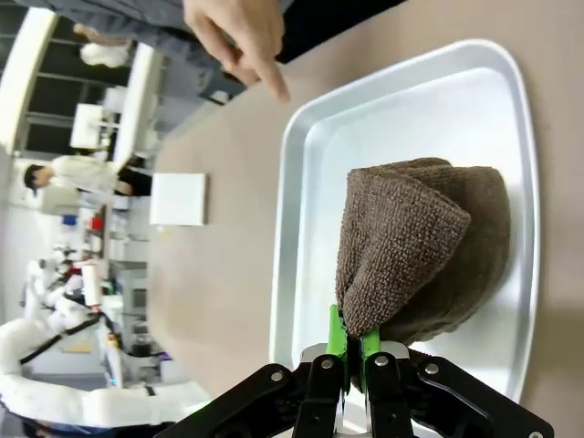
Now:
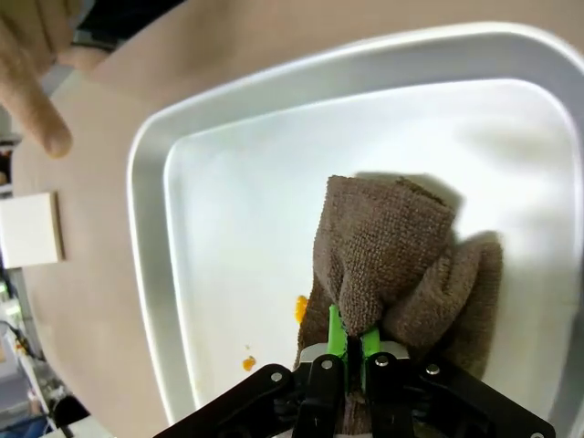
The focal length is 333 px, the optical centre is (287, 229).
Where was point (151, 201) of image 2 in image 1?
[296, 159]
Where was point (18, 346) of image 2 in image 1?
[111, 338]
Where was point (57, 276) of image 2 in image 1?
[193, 241]
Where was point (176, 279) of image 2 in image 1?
[305, 209]
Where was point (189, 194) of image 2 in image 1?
[321, 154]
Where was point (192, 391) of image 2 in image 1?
[299, 294]
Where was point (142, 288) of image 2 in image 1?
[282, 211]
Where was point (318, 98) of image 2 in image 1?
[393, 94]
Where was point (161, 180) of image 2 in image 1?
[303, 148]
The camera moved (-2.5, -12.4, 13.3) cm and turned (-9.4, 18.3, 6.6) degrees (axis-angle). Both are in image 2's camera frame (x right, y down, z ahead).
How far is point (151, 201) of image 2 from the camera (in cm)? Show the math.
Same point in image 1: (296, 159)
Lens distortion: too large to triangulate
Estimated depth ≈ 23.9 cm
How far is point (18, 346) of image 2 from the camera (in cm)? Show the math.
Same point in image 1: (111, 338)
Lens distortion: too large to triangulate
Estimated depth ≈ 165.1 cm
